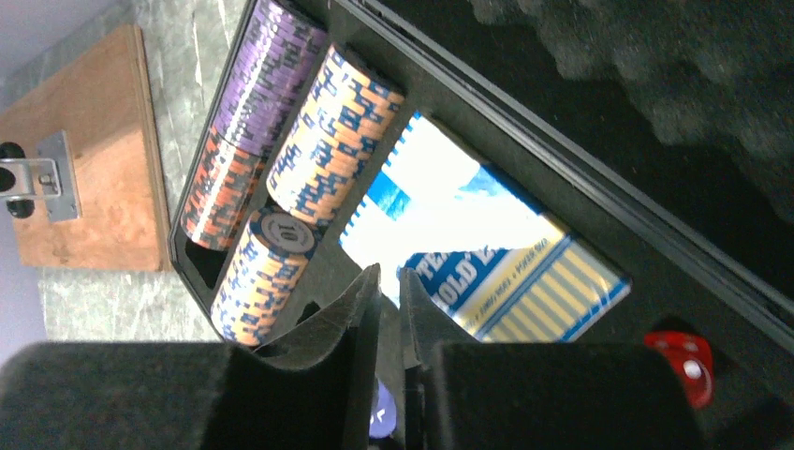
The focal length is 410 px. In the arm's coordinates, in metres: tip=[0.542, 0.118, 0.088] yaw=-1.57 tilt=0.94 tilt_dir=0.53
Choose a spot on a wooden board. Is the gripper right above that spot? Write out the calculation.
Wooden board: at (92, 102)
Going straight down, the gripper lands at: (401, 270)
Offset right in the picture ≈ -0.406 m
Offset up in the picture ≈ 0.115 m
Picture right, in the arm's axes = (cos(yaw), sin(yaw)) = (cos(-1.57), sin(-1.57)) = (0.001, -1.000)
Picture up, in the arm's axes = (-sin(yaw), cos(yaw)) = (1.000, 0.001)
Move = offset right · picture right + offset up · picture up = -0.406 · (0.001, -1.000) + 0.115 · (1.000, 0.001) = (0.115, 0.406) m
Goal = tip + move = (0.542, 0.118) + (0.115, 0.406) = (0.657, 0.524) m
Length of the move = √(0.115² + 0.406²) = 0.422 m
Lined up (within 0.02 m)? 0.422 ≥ 0.02, so no
